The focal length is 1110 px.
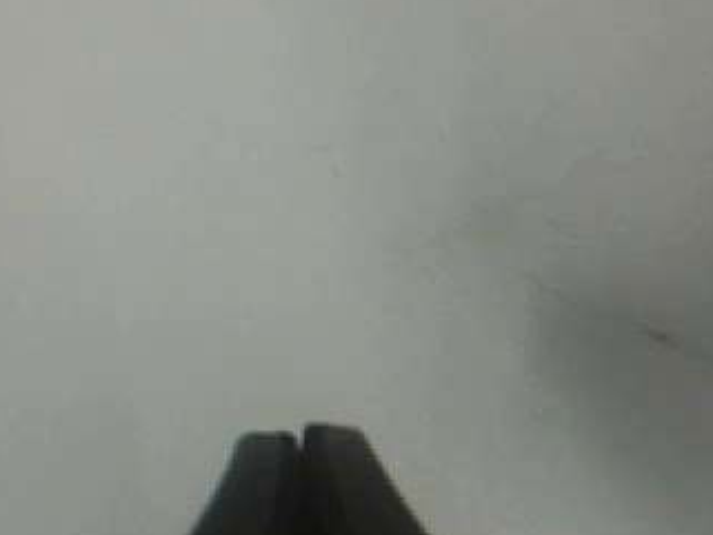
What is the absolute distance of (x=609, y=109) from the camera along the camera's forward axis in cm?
17.7

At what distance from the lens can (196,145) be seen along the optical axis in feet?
0.664

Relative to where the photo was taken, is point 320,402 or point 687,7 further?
point 320,402

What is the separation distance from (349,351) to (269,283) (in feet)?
0.063

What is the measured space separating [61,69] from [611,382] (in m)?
0.118

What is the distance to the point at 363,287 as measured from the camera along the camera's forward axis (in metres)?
0.192

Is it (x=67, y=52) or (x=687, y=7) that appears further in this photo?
(x=67, y=52)

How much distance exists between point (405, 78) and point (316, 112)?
0.056ft

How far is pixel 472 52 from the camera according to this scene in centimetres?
18.4

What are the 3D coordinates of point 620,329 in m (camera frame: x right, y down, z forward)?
(0.041, 0.010, 0.177)

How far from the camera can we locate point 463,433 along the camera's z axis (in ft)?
0.610

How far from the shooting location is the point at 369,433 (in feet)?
0.629

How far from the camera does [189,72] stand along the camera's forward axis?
203mm

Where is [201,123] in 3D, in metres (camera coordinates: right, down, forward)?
(-0.029, -0.027, 0.202)

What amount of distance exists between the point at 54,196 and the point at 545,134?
9.5cm

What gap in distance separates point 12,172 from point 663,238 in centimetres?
12.4

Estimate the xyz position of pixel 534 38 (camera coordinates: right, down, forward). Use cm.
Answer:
(2.9, -3.7, 18.1)

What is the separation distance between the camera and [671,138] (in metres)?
0.174

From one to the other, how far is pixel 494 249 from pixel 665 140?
31 mm

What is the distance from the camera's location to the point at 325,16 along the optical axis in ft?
0.634

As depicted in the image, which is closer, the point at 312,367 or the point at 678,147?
the point at 678,147
